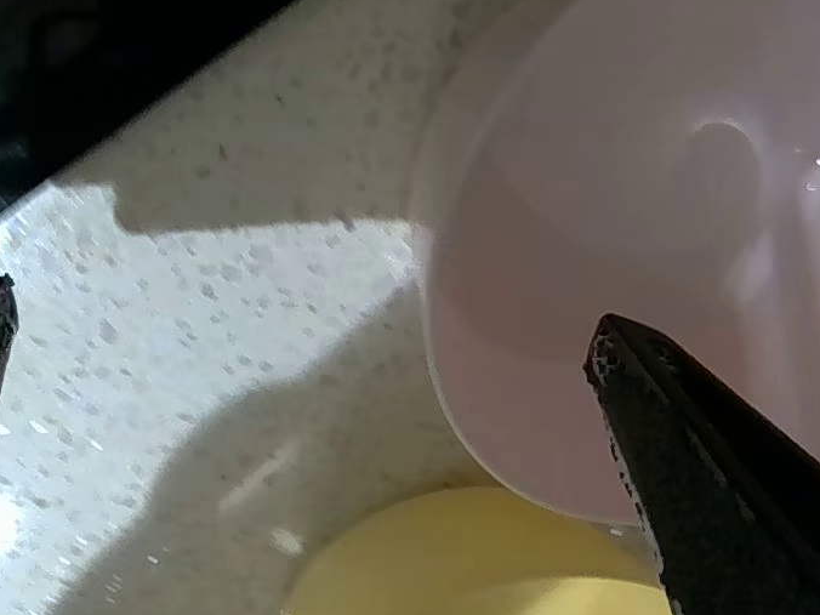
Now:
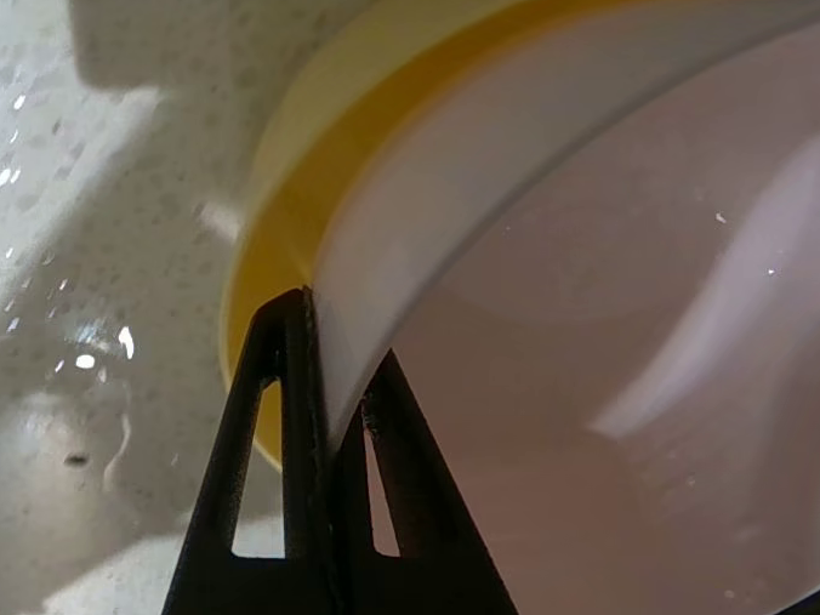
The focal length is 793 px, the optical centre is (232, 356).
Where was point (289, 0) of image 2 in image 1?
[373, 504]
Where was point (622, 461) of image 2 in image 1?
out of view
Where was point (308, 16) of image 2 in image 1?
[383, 514]
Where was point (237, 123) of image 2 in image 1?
[317, 567]
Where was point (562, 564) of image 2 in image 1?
out of view
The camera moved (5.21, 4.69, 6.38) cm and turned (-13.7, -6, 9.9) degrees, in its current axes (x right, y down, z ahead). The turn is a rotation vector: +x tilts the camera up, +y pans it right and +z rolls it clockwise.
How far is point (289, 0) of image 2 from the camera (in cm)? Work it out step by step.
Match in image 1: (373, 504)
Lens distortion: small
Corrected for the turn = (373, 504) rotated by (13.7, 6, -9.9) degrees = (466, 281)
Disparity in y = 281 - 0 = 281 px
Pixels from centre = 281 - 356 = -75 px
Depth = (focal length * move down - pixels from centre * move ahead) / disparity = (793 * 4.69 - (-75) * 6.38) / 281 = (3719.17 - (-478.5)) / 281 = 4197.67 / 281 = 14.9 cm
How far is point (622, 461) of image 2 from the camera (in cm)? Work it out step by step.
Match in image 1: out of view, so can't triangulate
Depth ≈ 17.7 cm
